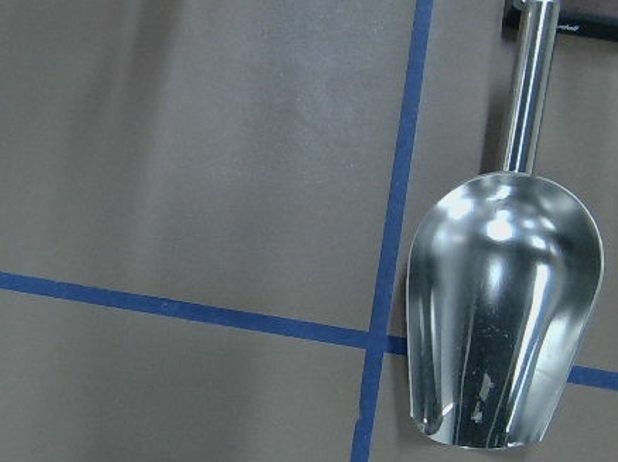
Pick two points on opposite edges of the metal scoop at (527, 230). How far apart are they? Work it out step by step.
Real size ≈ 8.4 cm
Opposite edges: (441, 200), (603, 257)
Size in the image = sqrt((603 - 441)^2 + (257 - 200)^2) = 172 px
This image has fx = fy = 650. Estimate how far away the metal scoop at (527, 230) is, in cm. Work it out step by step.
Depth = focal length * real size / size in the image = 650 * 8.4 / 172 = 31.7 cm
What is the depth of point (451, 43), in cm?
39.7
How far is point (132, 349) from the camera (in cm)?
37.9
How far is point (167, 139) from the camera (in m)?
0.397
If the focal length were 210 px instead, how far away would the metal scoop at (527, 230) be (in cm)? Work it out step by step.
Depth = focal length * real size / size in the image = 210 * 8.4 / 172 = 10.3 cm
